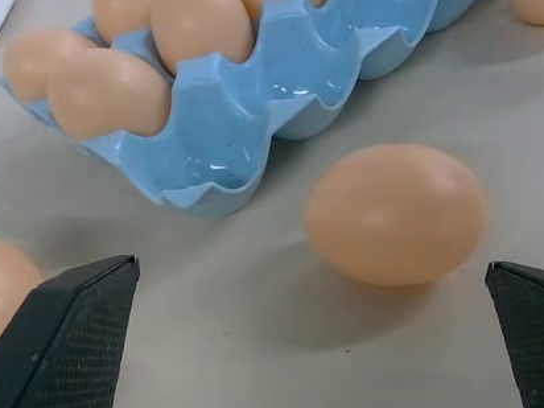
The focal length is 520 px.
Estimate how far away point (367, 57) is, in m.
0.21
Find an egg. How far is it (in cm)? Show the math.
Location: (200, 16)
Endpoints: (152, 24), (245, 11)
Size in pixels = √((245 − 152)² + (24 − 11)²) = 94 px
Physical size ≈ 3.9 cm
Distance = focal length × physical size / size in pixels = 520 × 3.9 / 94 = 21.6 cm
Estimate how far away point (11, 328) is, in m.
0.07
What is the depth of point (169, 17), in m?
0.21
